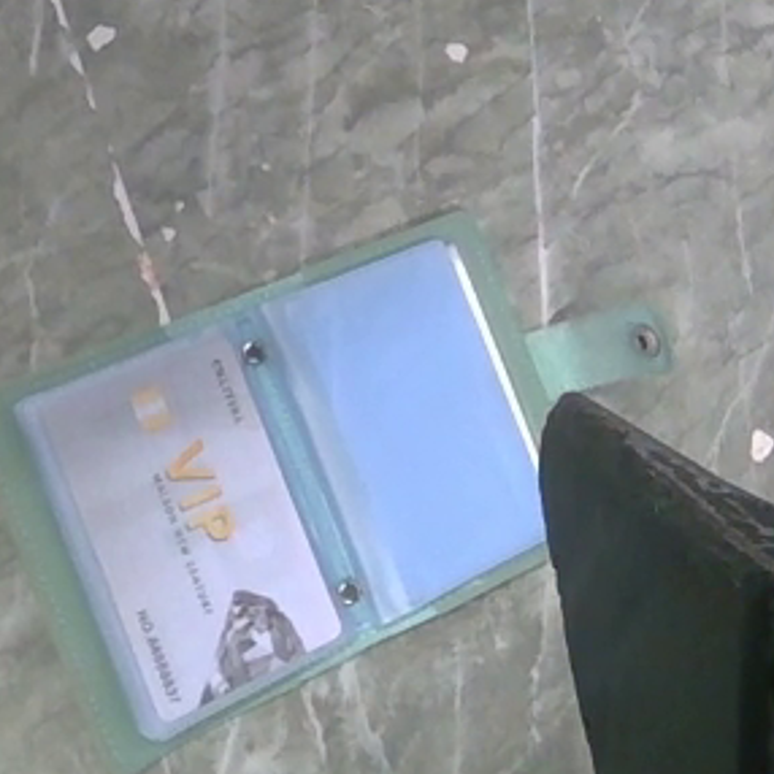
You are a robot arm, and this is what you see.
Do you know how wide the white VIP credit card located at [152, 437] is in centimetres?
5.5

